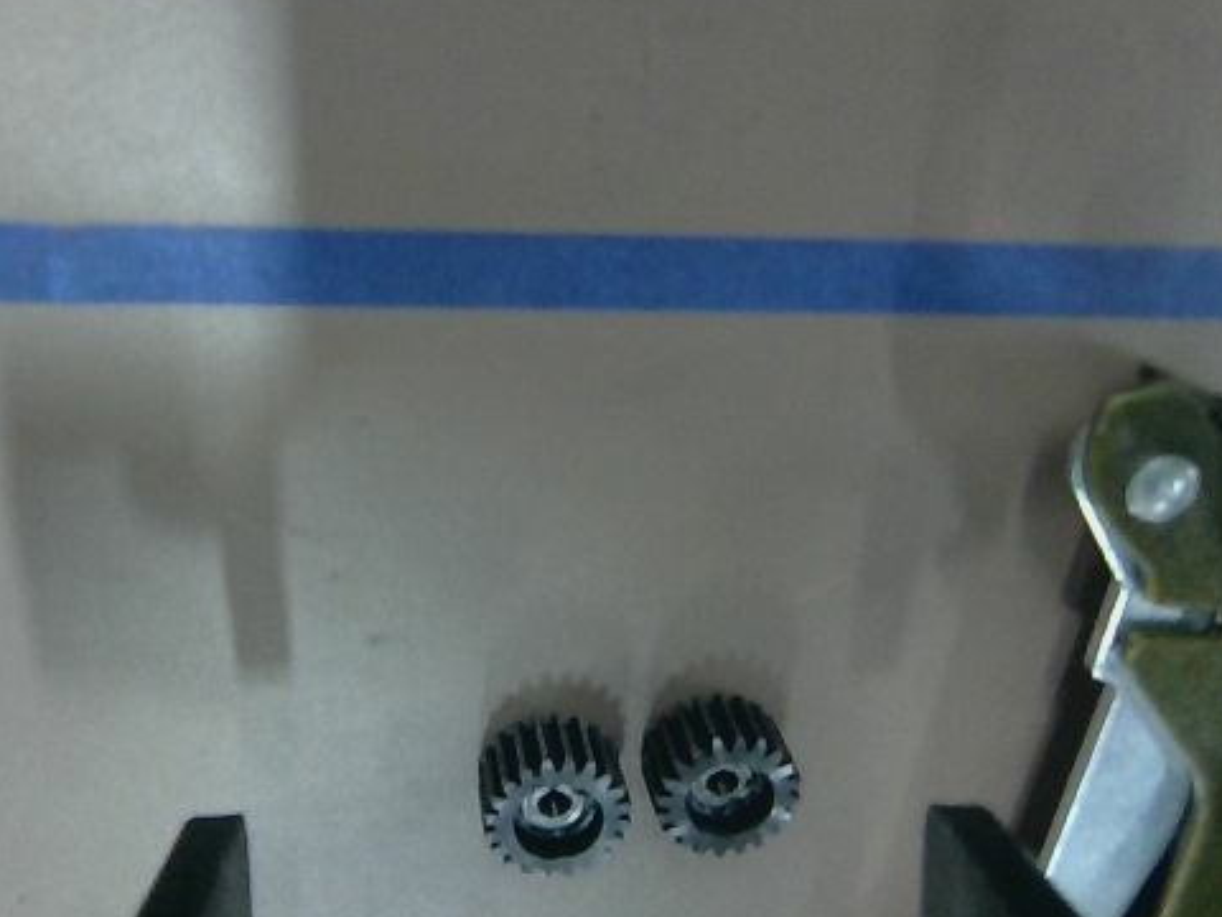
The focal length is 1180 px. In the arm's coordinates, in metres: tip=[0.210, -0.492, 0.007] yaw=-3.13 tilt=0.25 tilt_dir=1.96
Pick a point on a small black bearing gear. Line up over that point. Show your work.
Small black bearing gear: at (558, 811)
Spot straight below the gripper: (568, 800)
Offset right in the image ~ -0.001 m
Offset up in the image ~ -0.004 m
Image right, in the arm's axes = (cos(yaw), sin(yaw)) = (cos(-3.13), sin(-3.13)) = (-1.000, -0.012)
Image up, in the arm's axes = (-sin(yaw), cos(yaw)) = (0.012, -1.000)
Move = offset right * image right + offset up * image up = -0.001 * (-1.000, -0.012) + (-0.004) * (0.012, -1.000) = (0.001, 0.004) m
Target = tip + move = (0.210, -0.492) + (0.001, 0.004) = (0.211, -0.488) m
Length of the move = sqrt(0.001**2 + 0.004**2) = 0.004 m
Lined up to begin with (within 0.02 m)? 0.004 < 0.02, so yes
